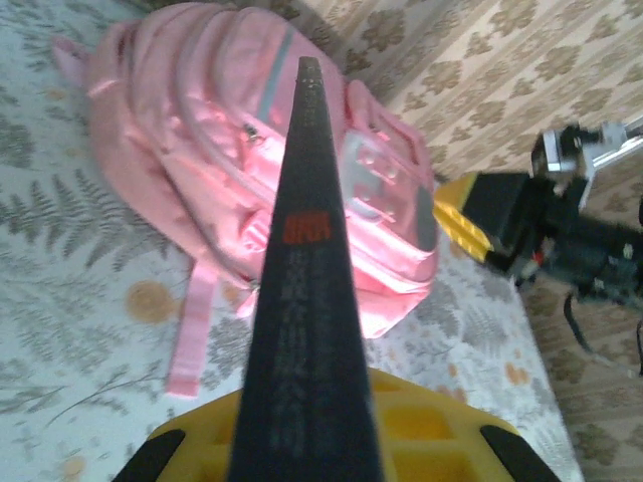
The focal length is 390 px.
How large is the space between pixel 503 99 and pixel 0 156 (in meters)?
0.745

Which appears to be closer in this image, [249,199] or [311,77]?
[311,77]

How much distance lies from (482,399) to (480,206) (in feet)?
1.381

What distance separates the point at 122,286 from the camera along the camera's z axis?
0.336 meters

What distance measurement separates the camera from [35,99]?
36.2cm

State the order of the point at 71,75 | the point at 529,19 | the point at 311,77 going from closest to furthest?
the point at 311,77 → the point at 71,75 → the point at 529,19

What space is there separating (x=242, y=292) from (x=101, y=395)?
6.17 inches

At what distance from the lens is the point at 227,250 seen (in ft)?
1.217

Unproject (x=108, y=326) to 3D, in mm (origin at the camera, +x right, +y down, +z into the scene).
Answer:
(-176, 69, 315)

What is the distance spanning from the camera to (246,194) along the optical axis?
36.3cm

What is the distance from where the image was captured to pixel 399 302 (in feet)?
1.499

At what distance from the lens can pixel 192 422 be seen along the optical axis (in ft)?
0.218

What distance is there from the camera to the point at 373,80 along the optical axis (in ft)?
2.173

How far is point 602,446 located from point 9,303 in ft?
2.986

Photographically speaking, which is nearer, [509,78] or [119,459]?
[119,459]

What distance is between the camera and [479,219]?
0.287 meters

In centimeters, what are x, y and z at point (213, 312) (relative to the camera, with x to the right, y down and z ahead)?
(-10.8, 6.9, 37.9)

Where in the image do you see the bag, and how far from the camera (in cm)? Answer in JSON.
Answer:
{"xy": [201, 131], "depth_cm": 34.2}
